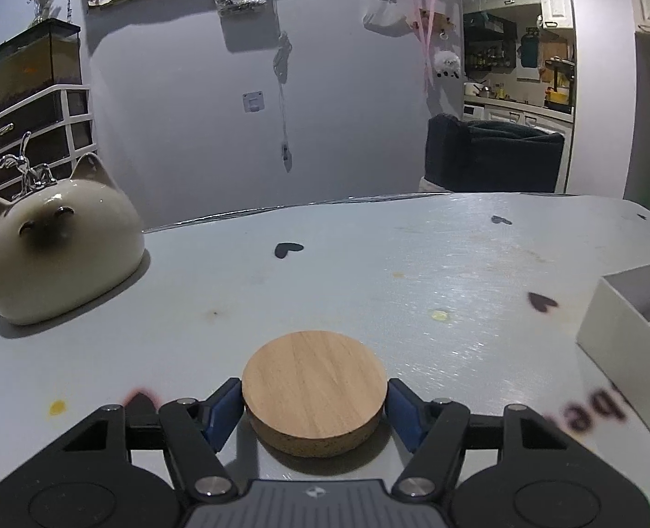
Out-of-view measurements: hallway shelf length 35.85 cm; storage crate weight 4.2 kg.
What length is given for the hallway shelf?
The hallway shelf's length is given as 35.85 cm.
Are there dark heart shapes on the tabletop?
Yes, there are.
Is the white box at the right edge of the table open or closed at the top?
Open
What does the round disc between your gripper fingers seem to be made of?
Wood
From where the camera sits, does the grey heart-printed table at pixel (361, 268) lie nearer than the surface at (110, 82)?
yes
